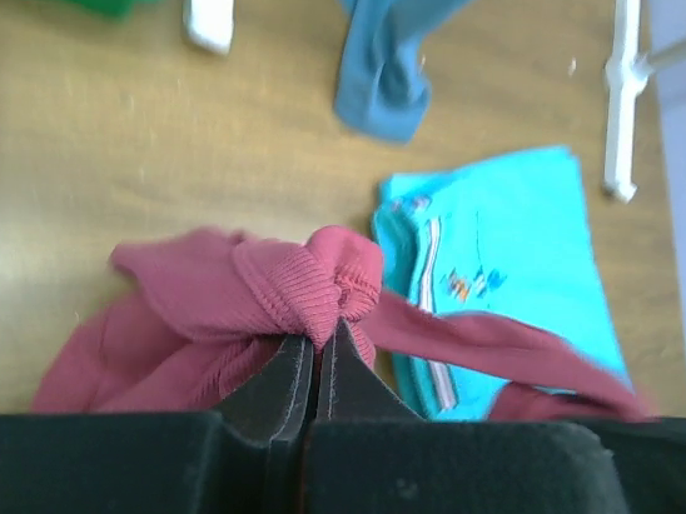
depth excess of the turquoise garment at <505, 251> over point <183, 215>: 13.2 cm
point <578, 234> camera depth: 52.4 cm
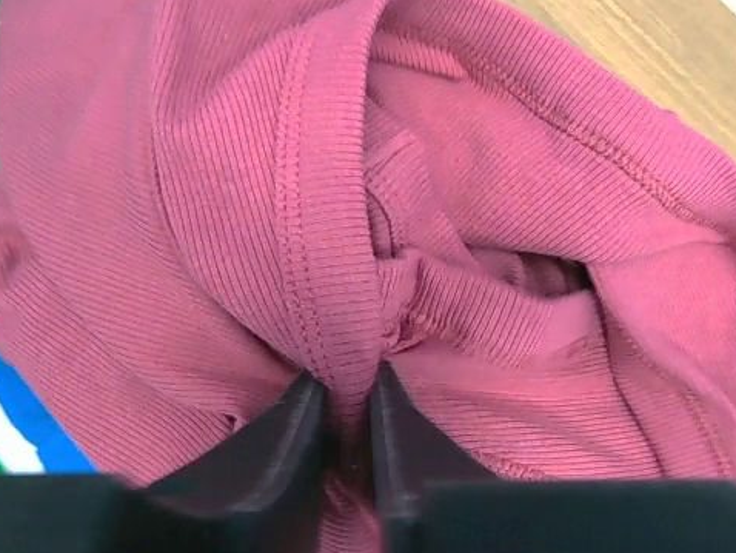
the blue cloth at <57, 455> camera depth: 18.9 cm
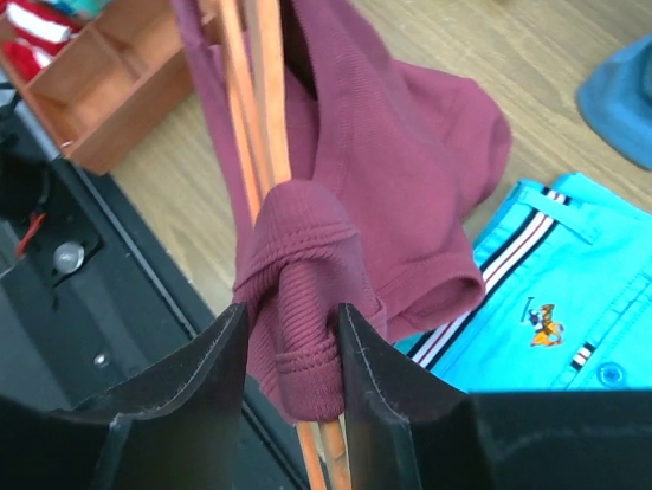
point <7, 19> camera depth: 43.7 cm
